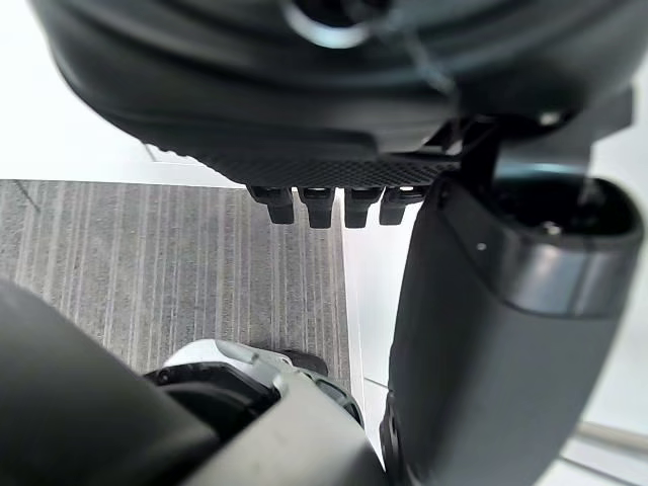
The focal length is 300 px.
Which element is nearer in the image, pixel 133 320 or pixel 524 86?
pixel 524 86

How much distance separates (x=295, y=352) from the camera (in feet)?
2.115

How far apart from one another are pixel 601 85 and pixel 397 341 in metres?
0.056

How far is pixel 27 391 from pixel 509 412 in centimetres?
7.1

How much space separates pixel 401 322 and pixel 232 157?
5.0 centimetres

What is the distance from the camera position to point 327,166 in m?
0.073

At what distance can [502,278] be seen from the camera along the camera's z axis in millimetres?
42

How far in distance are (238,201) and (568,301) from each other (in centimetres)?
71.1

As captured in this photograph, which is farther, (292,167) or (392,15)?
(292,167)

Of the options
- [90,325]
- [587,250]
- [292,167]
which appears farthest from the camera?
[90,325]

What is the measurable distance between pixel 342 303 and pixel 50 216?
0.626m

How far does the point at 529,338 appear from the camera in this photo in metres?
0.043

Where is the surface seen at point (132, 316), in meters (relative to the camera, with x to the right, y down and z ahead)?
(-0.403, 0.111, 0.589)

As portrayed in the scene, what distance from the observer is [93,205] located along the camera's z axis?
62.4 cm

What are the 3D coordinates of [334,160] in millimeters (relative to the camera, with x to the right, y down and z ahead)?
(-1, -21, 63)

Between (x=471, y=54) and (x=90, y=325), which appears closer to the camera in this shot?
(x=471, y=54)

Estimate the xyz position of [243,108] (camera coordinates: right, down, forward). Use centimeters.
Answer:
(-1.5, -2.4, 4.9)

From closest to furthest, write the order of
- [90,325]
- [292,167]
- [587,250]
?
[587,250]
[292,167]
[90,325]

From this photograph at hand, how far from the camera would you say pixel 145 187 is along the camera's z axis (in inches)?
25.63

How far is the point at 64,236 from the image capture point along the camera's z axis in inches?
23.38

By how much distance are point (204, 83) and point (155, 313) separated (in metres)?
0.666

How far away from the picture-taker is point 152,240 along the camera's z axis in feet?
2.063

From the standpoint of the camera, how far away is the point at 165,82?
4.5 centimetres
